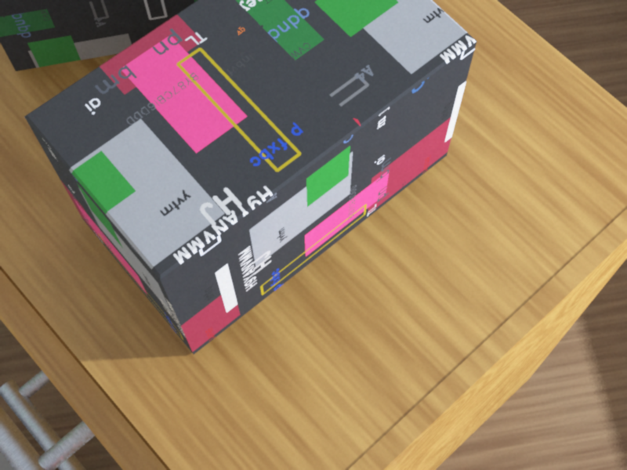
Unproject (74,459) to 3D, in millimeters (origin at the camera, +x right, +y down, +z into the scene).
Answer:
(-133, 125, 522)

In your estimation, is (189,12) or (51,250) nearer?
(189,12)

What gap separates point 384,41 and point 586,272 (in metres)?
0.115

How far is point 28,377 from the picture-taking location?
0.622 m

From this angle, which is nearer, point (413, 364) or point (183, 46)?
point (183, 46)

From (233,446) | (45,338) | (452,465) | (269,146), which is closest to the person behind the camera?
(269,146)

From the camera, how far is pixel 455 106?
0.314 metres

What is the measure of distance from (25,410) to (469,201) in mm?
310

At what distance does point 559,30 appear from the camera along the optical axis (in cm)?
72.8

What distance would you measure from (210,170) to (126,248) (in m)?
0.035

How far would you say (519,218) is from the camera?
1.115 feet

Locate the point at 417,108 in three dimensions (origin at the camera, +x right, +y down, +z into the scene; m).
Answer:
(0.032, -0.039, 0.290)

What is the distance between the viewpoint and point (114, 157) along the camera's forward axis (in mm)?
267

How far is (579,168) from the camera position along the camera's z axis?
34.8 cm

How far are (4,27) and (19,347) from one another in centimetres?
33.8

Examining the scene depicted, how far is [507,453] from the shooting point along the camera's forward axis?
60.1 cm

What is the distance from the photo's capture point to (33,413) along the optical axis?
53.1cm
